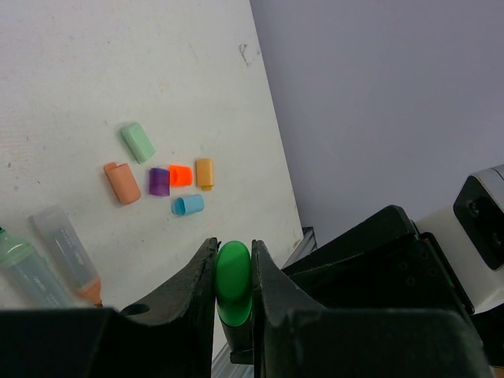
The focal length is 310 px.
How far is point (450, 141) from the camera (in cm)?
62.4
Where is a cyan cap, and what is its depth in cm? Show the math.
Position in the image: (186, 205)
Edge pixels: (172, 208), (203, 202)
Apparent size = √((203 − 172)² + (208 − 202)²) = 32 px
Physical size ≈ 4.2 cm
Distance from the camera = focal length × physical size / apparent size = 310 × 4.2 / 32 = 40.7 cm
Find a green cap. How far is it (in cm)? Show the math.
Position in the image: (233, 267)
Edge pixels: (233, 241), (233, 326)
Apparent size = 326 − 241 = 85 px
Physical size ≈ 3.5 cm
Distance from the camera = focal length × physical size / apparent size = 310 × 3.5 / 85 = 12.8 cm
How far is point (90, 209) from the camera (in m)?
0.293
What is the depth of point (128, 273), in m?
0.322
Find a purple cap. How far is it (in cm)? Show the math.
Position in the image: (160, 176)
Edge pixels: (159, 168), (159, 195)
Apparent size = 195 − 168 = 27 px
Physical size ≈ 3.2 cm
Distance from the camera = focal length × physical size / apparent size = 310 × 3.2 / 27 = 36.7 cm
